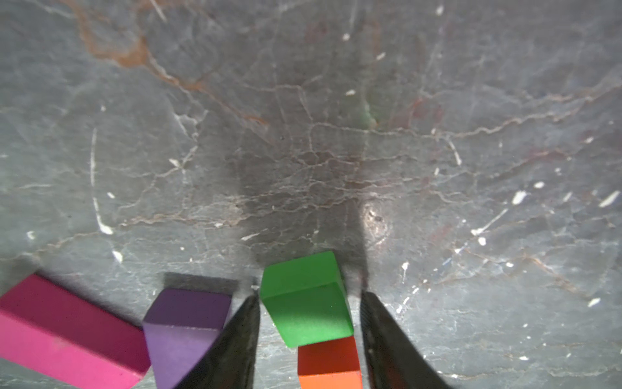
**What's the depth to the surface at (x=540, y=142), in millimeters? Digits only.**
71

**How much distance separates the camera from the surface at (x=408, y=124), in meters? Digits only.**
0.067

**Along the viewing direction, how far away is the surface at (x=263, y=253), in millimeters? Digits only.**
86

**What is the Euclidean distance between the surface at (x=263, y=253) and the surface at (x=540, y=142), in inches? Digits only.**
4.0

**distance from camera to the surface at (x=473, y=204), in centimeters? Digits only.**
8.0

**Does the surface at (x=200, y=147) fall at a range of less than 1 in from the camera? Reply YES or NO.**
NO.

